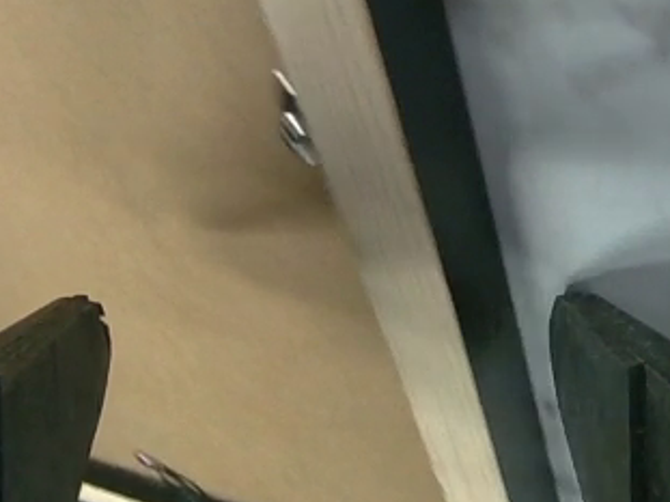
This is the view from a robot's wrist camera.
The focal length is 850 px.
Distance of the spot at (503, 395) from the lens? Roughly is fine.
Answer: about 16 centimetres
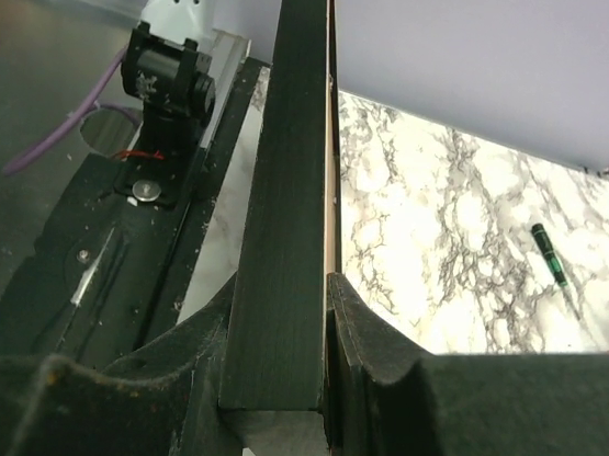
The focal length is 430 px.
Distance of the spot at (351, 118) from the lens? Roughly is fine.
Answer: about 68 centimetres
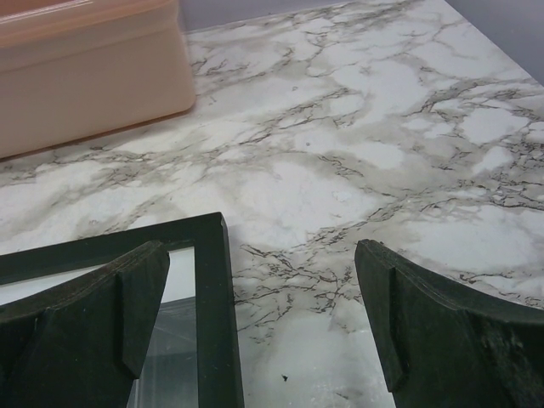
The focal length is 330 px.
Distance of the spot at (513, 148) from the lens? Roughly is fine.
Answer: about 27 centimetres
